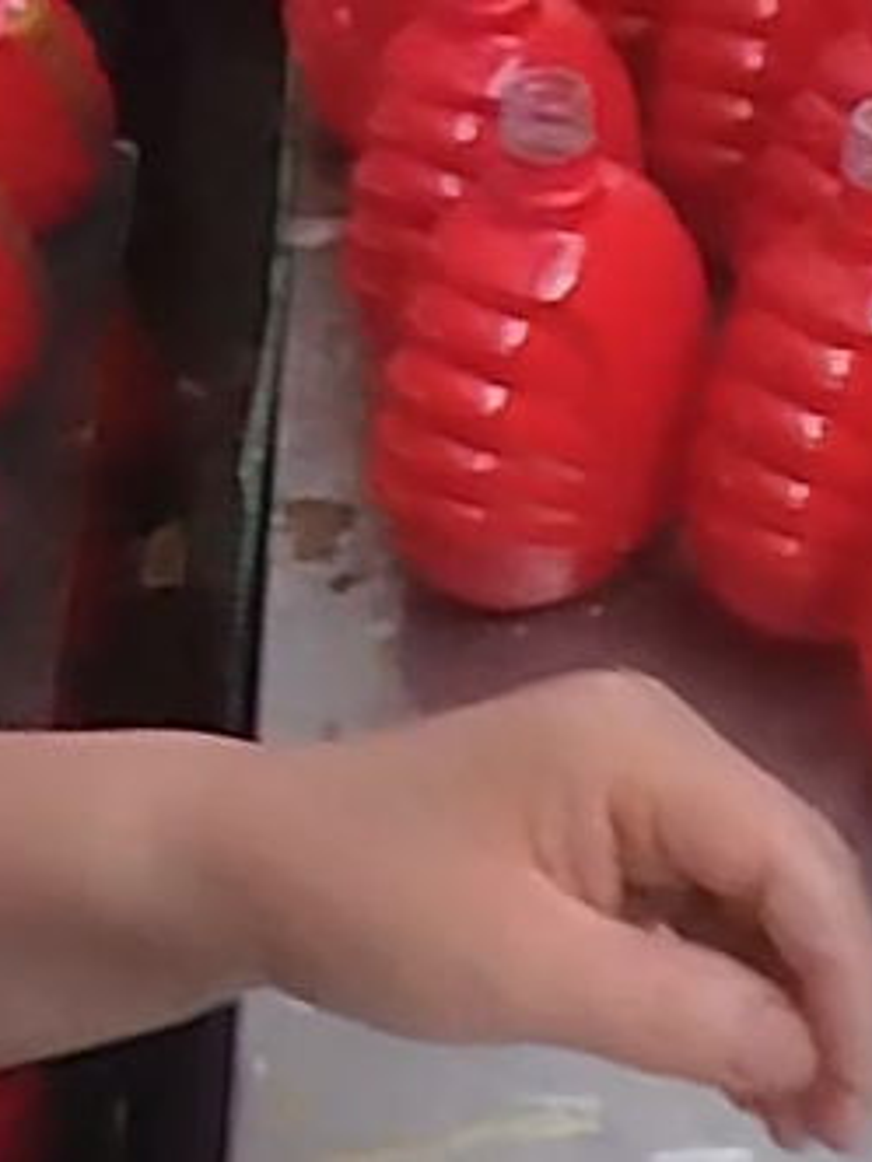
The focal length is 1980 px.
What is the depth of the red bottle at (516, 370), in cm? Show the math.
Edges: (584, 79), (466, 604)
Real span ≈ 16.8 cm
Span in the image = sqrt((584 - 466)^2 + (604 - 79)^2) = 538 px
Distance = focal length * real span / span in the image = 1980 * 16.8 / 538 = 61.8 cm
